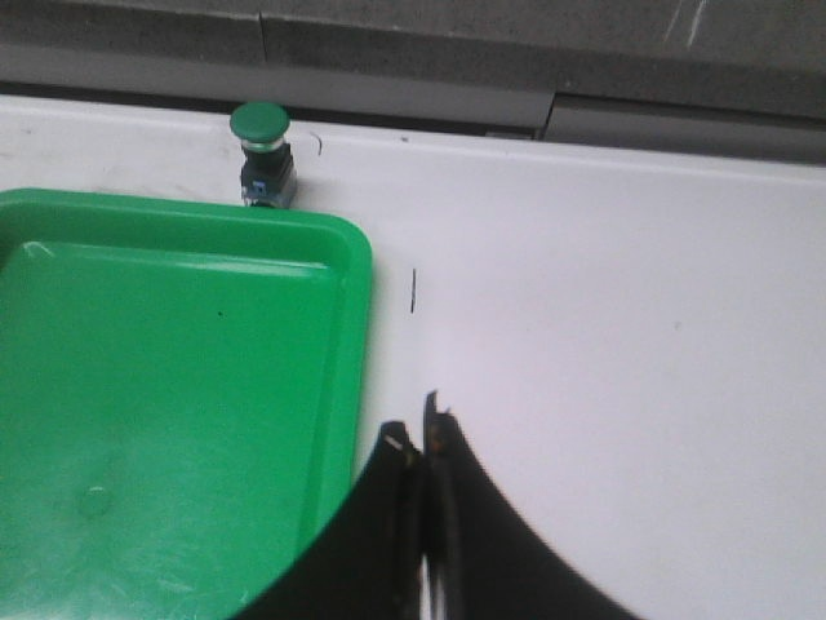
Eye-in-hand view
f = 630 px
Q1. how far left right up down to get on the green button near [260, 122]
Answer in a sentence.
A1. Pointing the fingers straight at the green button near [260, 122] calls for a shift of 4.0 inches to the left and 1.2 inches up.

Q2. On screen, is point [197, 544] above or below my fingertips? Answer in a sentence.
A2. Point [197, 544] appears below the fingertips in the image.

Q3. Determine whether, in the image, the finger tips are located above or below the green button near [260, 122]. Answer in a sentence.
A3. In the image, the finger tips are below the green button near [260, 122].

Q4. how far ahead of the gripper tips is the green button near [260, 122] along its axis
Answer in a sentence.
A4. The remaining forward travel before the fingers are even with the green button near [260, 122] is 12.7 inches.

